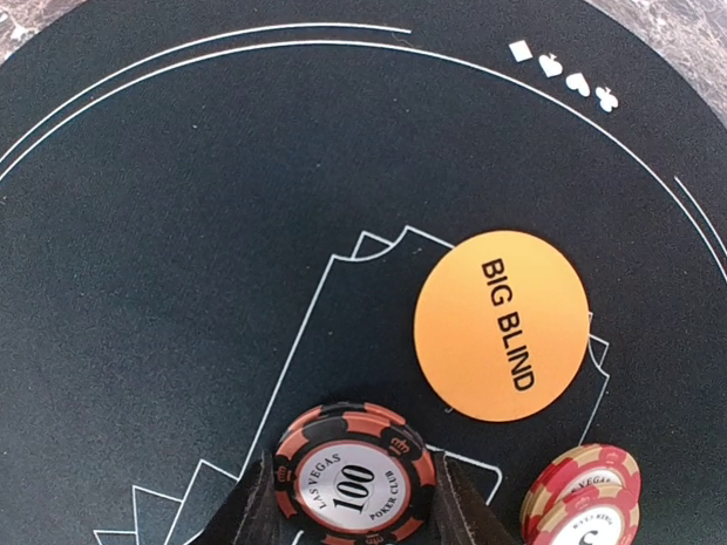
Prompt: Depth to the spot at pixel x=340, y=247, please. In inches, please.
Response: 3.9 in

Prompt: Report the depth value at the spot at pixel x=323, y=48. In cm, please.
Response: 10.3 cm

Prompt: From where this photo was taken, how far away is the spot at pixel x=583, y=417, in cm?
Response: 9.9 cm

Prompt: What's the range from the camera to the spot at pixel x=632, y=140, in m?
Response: 0.105 m

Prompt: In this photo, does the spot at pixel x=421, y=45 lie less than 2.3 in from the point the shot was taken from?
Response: no

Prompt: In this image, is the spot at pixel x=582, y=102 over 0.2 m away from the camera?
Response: no

